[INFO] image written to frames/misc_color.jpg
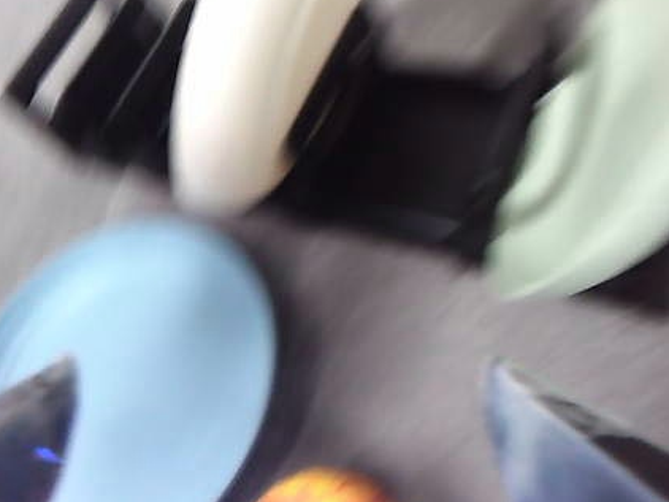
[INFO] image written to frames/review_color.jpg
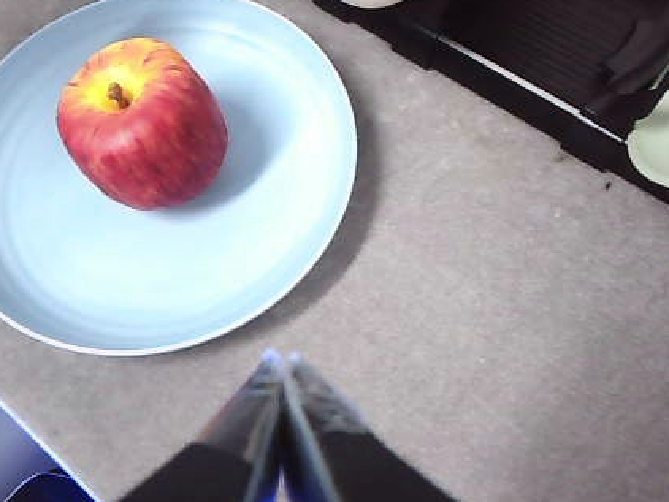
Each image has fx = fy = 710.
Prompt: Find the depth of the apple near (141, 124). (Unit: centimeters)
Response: In this image, the depth of the apple near (141, 124) is roughly 28.8 centimeters.

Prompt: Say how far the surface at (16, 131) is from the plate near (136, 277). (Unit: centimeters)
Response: In the real scene, the surface at (16, 131) and the plate near (136, 277) are separated by 10.7 centimeters, point to point.

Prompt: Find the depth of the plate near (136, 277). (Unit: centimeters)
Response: Measured from the camera, the plate near (136, 277) is 33.1 centimeters away.

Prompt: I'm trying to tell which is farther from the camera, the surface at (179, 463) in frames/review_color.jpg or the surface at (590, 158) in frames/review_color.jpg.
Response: Ranking the surface at (179, 463) in frames/review_color.jpg and the surface at (590, 158) in frames/review_color.jpg by depth, the farther comes out as the surface at (590, 158) in frames/review_color.jpg.

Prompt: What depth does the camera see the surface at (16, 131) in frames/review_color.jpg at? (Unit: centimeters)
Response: The camera sees the surface at (16, 131) in frames/review_color.jpg at a depth of 35.9 centimeters.

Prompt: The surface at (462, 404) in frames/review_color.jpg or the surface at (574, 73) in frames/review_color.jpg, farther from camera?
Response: Of the pair the surface at (462, 404) in frames/review_color.jpg and the surface at (574, 73) in frames/review_color.jpg, the one farther out is the surface at (574, 73) in frames/review_color.jpg.

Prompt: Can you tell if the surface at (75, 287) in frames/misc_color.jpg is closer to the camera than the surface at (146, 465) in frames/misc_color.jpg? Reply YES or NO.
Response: NO

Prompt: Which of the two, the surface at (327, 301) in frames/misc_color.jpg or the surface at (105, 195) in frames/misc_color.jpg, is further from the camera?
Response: As for the surface at (327, 301) in frames/misc_color.jpg and the surface at (105, 195) in frames/misc_color.jpg, the farther away is the surface at (105, 195) in frames/misc_color.jpg.

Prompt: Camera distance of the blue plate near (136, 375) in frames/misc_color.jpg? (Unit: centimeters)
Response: The z-distance from the camera to the blue plate near (136, 375) in frames/misc_color.jpg is 39.9 centimeters.

